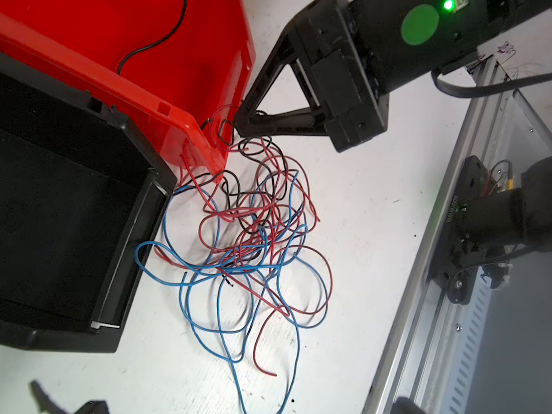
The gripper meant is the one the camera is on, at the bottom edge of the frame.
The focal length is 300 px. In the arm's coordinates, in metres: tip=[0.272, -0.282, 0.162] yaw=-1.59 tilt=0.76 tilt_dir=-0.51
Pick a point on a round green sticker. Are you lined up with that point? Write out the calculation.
Round green sticker: pixel (420, 18)
Where the gripper would land if lowered straight down: (168, 348)
Offset right in the picture ≈ 0.087 m
Offset up in the picture ≈ 0.160 m
Picture right, in the arm's axes = (cos(yaw), sin(yaw)) = (cos(-1.59), sin(-1.59)) = (-0.019, -1.000)
Picture up, in the arm's axes = (-sin(yaw), cos(yaw)) = (1.000, -0.019)
Move = offset right * picture right + offset up * picture up = 0.087 * (-0.019, -1.000) + 0.160 * (1.000, -0.019) = (0.158, -0.090) m
New position = tip + move = (0.272, -0.282) + (0.158, -0.090) = (0.430, -0.372) m
Length of the move = sqrt(0.158^2 + (-0.090)^2) = 0.182 m
Lined up (within 0.02 m)? 0.182 >= 0.02, so no
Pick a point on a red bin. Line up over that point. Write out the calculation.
Red bin: pixel (103, 46)
Where the gripper would land if lowered straight down: (168, 348)
Offset right in the picture ≈ -0.061 m
Offset up in the picture ≈ 0.223 m
Picture right, in the arm's axes = (cos(yaw), sin(yaw)) = (cos(-1.59), sin(-1.59)) = (-0.019, -1.000)
Picture up, in the arm's axes = (-sin(yaw), cos(yaw)) = (1.000, -0.019)
Move = offset right * picture right + offset up * picture up = -0.061 * (-0.019, -1.000) + 0.223 * (1.000, -0.019) = (0.224, 0.057) m
New position = tip + move = (0.272, -0.282) + (0.224, 0.057) = (0.496, -0.225) m
Length of the move = sqrt(0.224^2 + 0.057^2) = 0.231 m
Already lined up (within 0.02 m)? 0.231 >= 0.02, so no
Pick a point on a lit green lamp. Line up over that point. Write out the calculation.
Lit green lamp: pixel (447, 5)
Where the gripper would land if lowered straight down: (168, 348)
Offset right in the picture ≈ 0.093 m
Offset up in the picture ≈ 0.160 m
Picture right, in the arm's axes = (cos(yaw), sin(yaw)) = (cos(-1.59), sin(-1.59)) = (-0.019, -1.000)
Picture up, in the arm's axes = (-sin(yaw), cos(yaw)) = (1.000, -0.019)
Move = offset right * picture right + offset up * picture up = 0.093 * (-0.019, -1.000) + 0.160 * (1.000, -0.019) = (0.158, -0.096) m
New position = tip + move = (0.272, -0.282) + (0.158, -0.096) = (0.430, -0.378) m
Length of the move = sqrt(0.158^2 + (-0.096)^2) = 0.185 m
Already lined up (within 0.02 m)? 0.185 >= 0.02, so no
